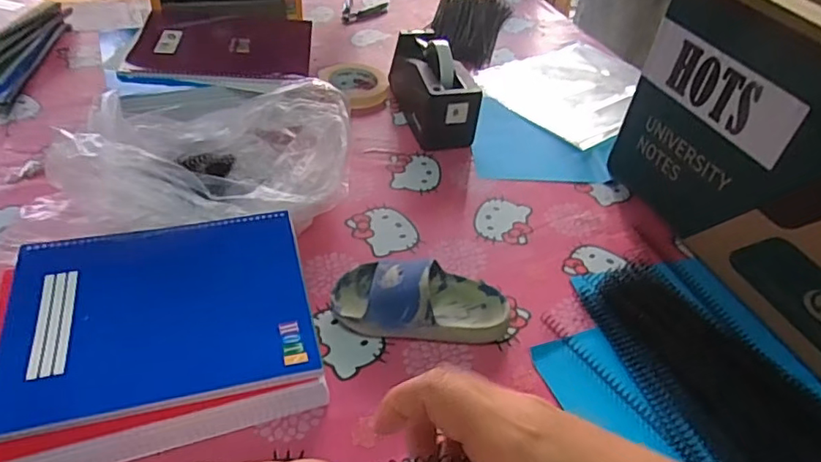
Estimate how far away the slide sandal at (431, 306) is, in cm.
57.1
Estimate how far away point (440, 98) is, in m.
0.797
